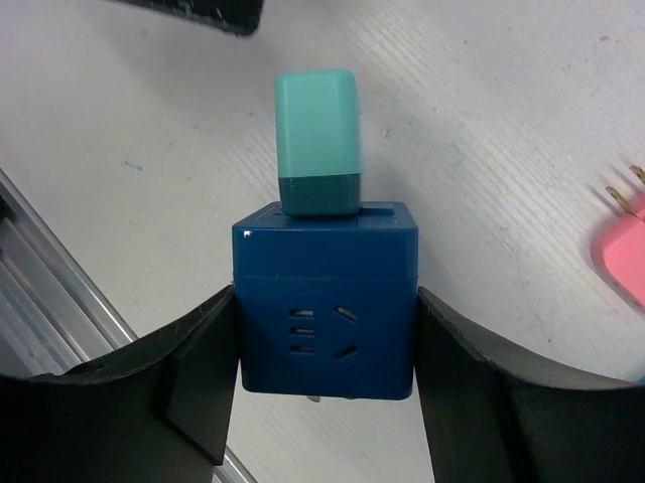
- Report the depth value at the surface at column 41, row 211.
A: 39 cm
B: 28 cm
- B: 28 cm
- does the camera sit more than 9.4 cm from the surface at column 341, row 102
A: No
B: Yes
- B: Yes
- Please compute the straight-line distance between the surface at column 194, row 100 and the surface at column 153, row 322.
A: 4 cm
B: 15 cm
C: 7 cm
- B: 15 cm
- what depth is the surface at column 363, row 277 at
A: 6 cm
B: 3 cm
C: 12 cm
D: 24 cm
- C: 12 cm
- camera distance: the surface at column 122, row 111 less than the surface at column 609, row 129?
A: No
B: Yes
- A: No
- From the camera, how far is the surface at column 153, row 322?
A: 51 cm
B: 13 cm
C: 100 cm
D: 26 cm
- D: 26 cm
- Report the depth value at the surface at column 194, row 100.
A: 23 cm
B: 39 cm
C: 65 cm
- A: 23 cm
